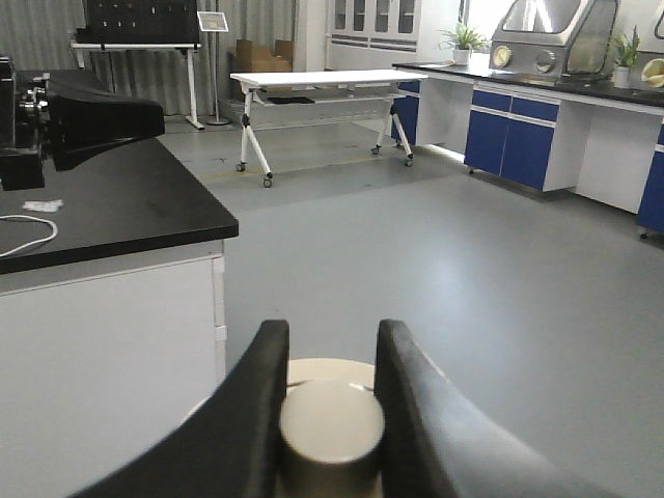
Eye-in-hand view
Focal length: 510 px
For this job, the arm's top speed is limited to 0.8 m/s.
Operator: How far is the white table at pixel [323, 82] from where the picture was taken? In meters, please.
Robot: The white table at pixel [323, 82] sits about 3.68 meters away.
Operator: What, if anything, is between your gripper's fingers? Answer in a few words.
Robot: A pale, rounded object
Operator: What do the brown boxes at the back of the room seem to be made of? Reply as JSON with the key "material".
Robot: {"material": "cardboard"}
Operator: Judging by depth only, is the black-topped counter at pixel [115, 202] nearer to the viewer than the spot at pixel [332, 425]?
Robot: no
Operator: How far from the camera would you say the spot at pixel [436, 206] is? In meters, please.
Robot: Roughly 3.36 meters.
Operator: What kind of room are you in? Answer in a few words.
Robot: A laboratory or workshop
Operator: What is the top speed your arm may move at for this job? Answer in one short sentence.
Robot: My arm may move at up to 0.8 m/s.
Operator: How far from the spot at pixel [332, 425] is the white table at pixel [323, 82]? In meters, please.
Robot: About 3.76 meters.
